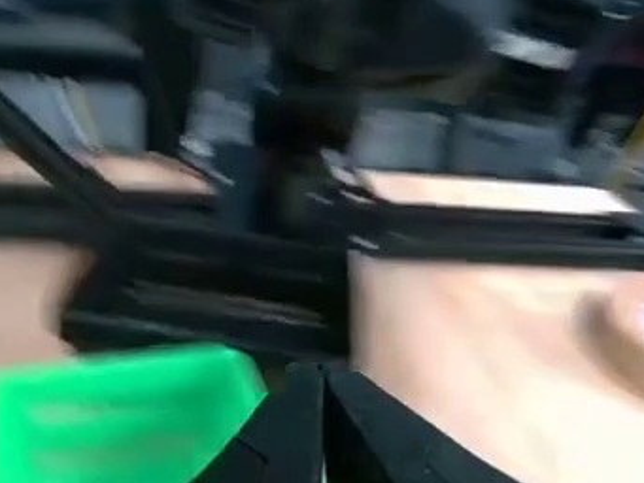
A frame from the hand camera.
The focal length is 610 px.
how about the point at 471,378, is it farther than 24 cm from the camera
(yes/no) Yes
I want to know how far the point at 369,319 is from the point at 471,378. 8 cm
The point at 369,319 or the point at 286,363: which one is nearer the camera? The point at 286,363
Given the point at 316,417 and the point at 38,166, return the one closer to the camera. The point at 316,417
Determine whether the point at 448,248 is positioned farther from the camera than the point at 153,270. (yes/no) Yes
